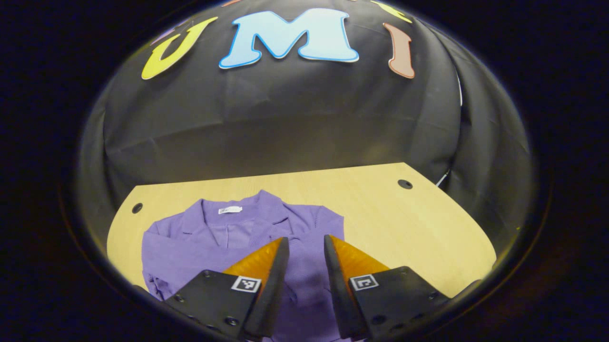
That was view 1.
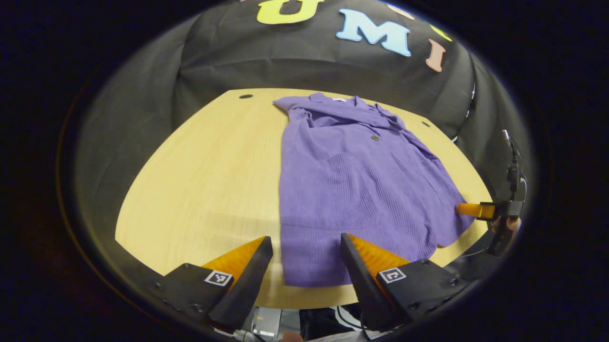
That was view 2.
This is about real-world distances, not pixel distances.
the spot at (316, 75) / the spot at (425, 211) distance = 760 mm
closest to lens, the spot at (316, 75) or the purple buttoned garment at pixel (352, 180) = the purple buttoned garment at pixel (352, 180)
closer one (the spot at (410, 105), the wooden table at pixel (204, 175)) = the wooden table at pixel (204, 175)
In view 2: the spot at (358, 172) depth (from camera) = 240 mm
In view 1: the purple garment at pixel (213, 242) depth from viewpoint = 215 mm
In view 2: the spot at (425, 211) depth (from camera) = 185 mm
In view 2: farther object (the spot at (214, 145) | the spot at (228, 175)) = the spot at (214, 145)
